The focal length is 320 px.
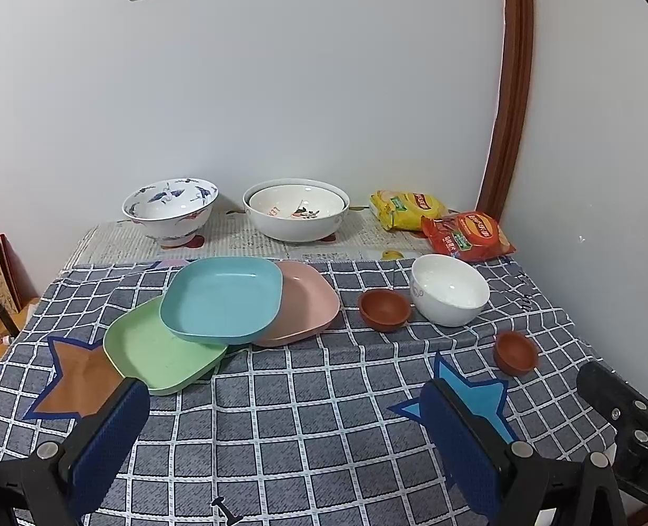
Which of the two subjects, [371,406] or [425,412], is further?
[371,406]

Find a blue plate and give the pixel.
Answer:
(221, 298)

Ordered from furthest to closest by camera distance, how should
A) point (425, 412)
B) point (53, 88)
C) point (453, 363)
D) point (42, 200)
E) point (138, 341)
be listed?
point (42, 200), point (53, 88), point (453, 363), point (138, 341), point (425, 412)

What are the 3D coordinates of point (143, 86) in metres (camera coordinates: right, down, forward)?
(-0.335, -0.356, 0.491)

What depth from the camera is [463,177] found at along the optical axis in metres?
0.781

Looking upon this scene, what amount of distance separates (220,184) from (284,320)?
373 mm

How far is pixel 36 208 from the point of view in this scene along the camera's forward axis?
52.6 cm

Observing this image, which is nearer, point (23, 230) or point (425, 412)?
point (425, 412)

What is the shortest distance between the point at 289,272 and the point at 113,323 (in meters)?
0.260

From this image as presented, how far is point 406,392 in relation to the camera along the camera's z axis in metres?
0.342

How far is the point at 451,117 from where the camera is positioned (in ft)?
2.241

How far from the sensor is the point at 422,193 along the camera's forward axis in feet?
2.549

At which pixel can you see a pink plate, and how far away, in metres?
(307, 304), 0.444 metres

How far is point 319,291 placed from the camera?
1.483 feet

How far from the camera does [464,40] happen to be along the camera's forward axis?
574mm

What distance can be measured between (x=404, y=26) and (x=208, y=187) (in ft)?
1.787

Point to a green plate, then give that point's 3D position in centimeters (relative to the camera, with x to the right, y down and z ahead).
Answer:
(154, 354), at (-20.3, 10.9, 34.1)

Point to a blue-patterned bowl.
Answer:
(170, 209)

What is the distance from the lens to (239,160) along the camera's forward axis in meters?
0.629

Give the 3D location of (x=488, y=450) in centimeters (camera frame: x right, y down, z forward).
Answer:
(4.6, 4.8, 6.7)

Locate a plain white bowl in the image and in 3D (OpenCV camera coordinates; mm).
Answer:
(449, 288), at (196, 37, 478)

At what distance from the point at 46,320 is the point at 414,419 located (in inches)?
20.43
